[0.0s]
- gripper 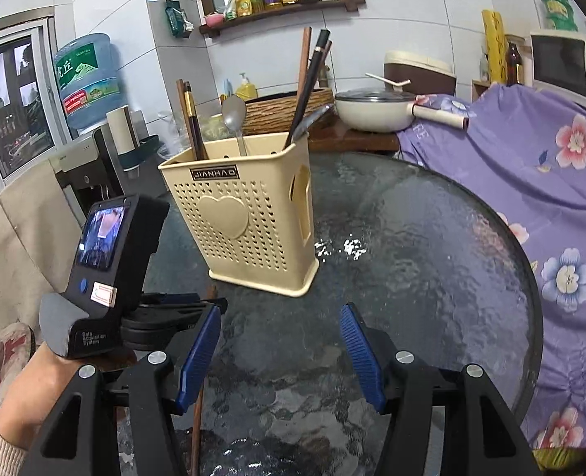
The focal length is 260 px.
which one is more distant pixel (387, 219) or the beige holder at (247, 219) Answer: pixel (387, 219)
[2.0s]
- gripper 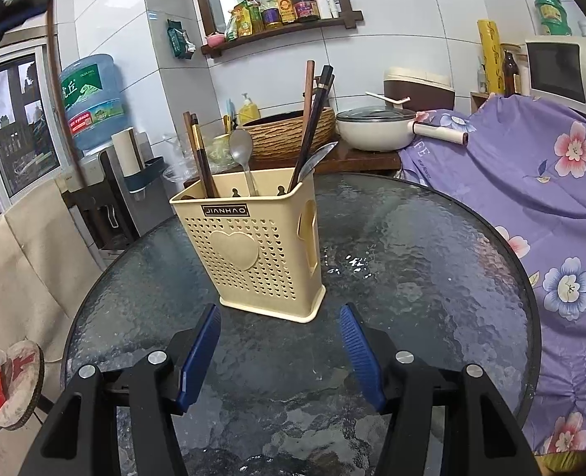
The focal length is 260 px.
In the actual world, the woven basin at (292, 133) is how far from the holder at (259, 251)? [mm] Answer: 664
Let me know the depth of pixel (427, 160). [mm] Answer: 685
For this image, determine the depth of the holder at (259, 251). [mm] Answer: 238
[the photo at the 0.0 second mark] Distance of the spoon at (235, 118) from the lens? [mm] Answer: 244
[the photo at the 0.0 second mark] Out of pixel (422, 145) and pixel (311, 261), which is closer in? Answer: pixel (311, 261)
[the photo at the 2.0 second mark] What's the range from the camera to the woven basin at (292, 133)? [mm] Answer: 796
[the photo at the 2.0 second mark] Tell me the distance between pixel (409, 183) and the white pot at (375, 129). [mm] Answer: 257
